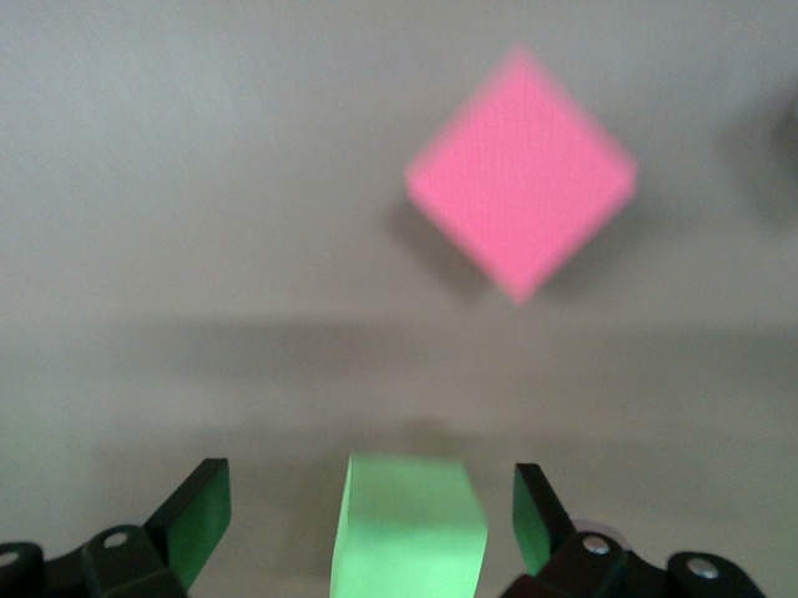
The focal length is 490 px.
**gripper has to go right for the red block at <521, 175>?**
Yes.

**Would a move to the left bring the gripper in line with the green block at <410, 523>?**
No.

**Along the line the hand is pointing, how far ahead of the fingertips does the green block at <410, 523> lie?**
0.6in in the pointing direction.

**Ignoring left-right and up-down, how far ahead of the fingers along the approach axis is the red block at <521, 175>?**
0.4in forward.

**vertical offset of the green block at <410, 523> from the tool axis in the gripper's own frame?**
Move 0.9in down.

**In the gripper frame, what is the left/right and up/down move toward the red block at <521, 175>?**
Move the gripper 2.0in right and 4.2in up.

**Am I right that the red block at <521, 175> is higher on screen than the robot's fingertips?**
Yes.

